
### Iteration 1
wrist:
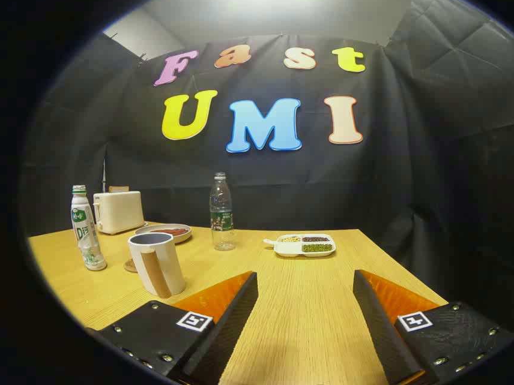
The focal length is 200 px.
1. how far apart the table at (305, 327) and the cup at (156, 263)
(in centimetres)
I get 21.0 cm.

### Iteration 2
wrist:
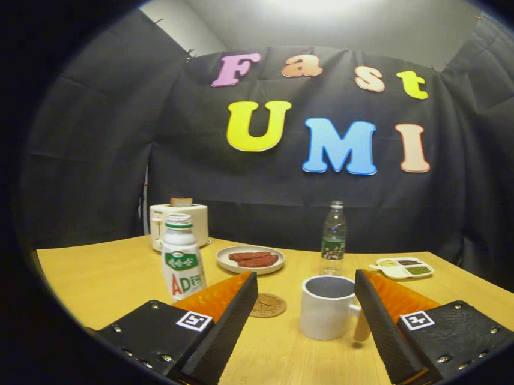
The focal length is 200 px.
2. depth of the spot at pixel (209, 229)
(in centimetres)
Its depth is about 90.0 cm.
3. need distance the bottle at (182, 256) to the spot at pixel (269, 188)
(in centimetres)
approx 64.4 cm
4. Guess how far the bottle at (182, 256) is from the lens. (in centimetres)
23.1 cm.

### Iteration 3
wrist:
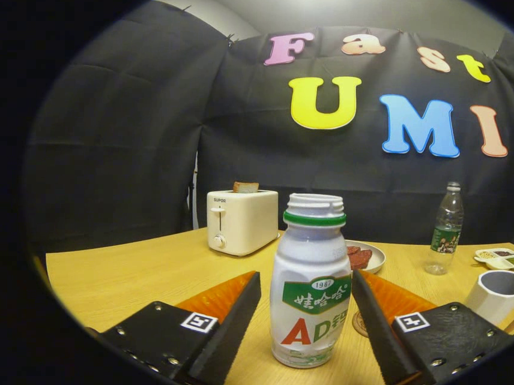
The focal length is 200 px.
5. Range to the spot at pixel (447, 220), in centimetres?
Approximately 20.7 cm.

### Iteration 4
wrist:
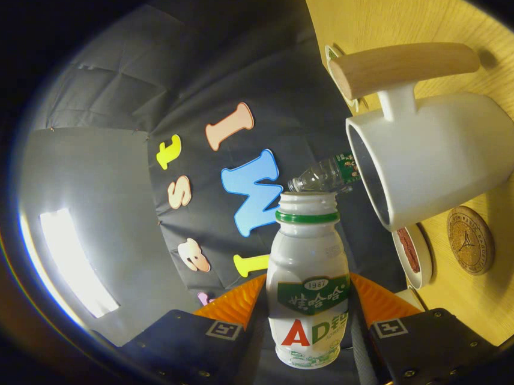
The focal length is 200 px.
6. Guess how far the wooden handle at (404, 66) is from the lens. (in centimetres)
3.4 cm, roughly.
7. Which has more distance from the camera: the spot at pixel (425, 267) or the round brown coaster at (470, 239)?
the spot at pixel (425, 267)
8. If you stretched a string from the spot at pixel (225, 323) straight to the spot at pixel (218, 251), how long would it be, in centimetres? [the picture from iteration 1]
About 43.5 cm, straight-line.
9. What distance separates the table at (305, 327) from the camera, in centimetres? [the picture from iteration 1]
Estimated at 17.1 cm.

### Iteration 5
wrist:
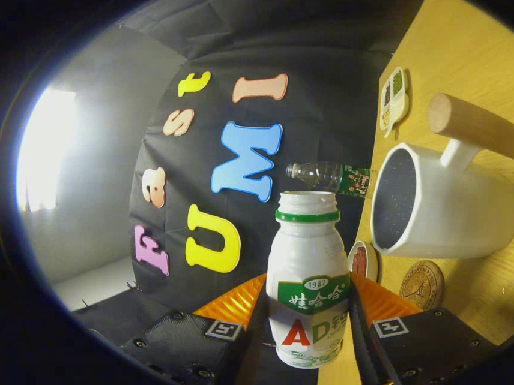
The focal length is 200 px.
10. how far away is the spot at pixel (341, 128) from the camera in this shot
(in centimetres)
I'd estimate 68.2 cm.
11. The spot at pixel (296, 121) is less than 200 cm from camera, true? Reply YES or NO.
YES.
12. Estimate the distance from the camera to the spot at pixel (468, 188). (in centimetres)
Its depth is about 4.6 cm.
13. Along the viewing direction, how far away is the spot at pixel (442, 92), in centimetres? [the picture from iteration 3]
The camera is 44.5 cm from the spot at pixel (442, 92).
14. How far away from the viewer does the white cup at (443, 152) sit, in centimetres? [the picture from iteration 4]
I'd estimate 4.5 cm.
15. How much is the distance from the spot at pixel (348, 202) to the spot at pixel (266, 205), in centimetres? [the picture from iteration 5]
About 31.2 cm apart.
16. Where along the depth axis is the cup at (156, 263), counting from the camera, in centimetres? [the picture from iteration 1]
It's 23.0 cm away.
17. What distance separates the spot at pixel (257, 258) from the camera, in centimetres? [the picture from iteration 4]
Its depth is about 83.9 cm.
